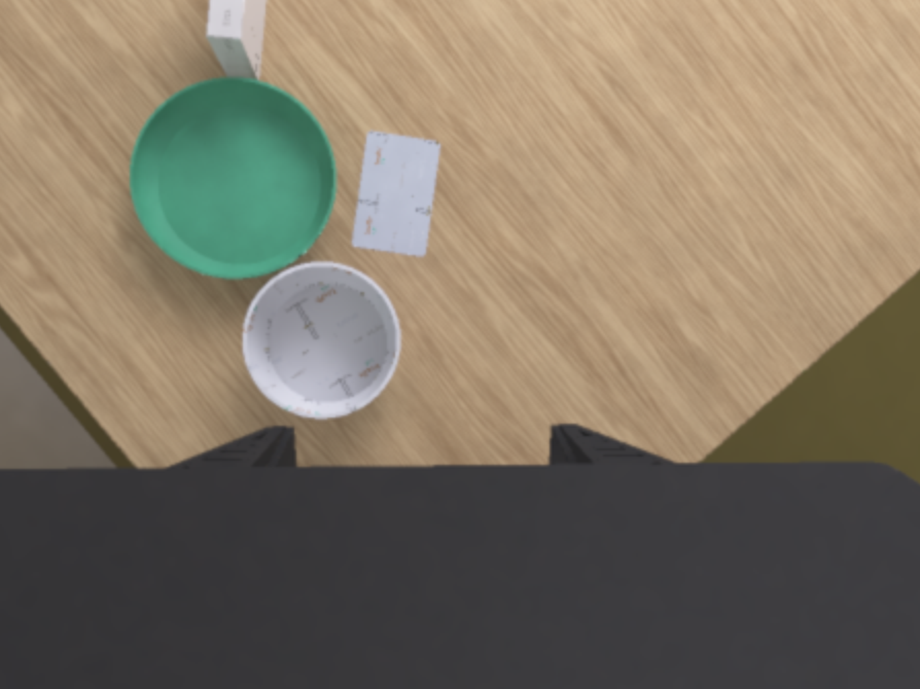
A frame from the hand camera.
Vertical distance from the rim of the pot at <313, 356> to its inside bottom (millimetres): 45 millimeters
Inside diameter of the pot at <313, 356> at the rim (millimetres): 97 millimeters
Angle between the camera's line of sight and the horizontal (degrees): 83°
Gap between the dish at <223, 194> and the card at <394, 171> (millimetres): 21 millimeters
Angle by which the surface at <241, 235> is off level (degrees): 0°
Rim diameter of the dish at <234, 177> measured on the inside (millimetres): 134 millimeters
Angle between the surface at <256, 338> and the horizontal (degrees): 82°
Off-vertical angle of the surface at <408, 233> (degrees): 90°
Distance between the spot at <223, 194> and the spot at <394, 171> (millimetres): 123 millimeters
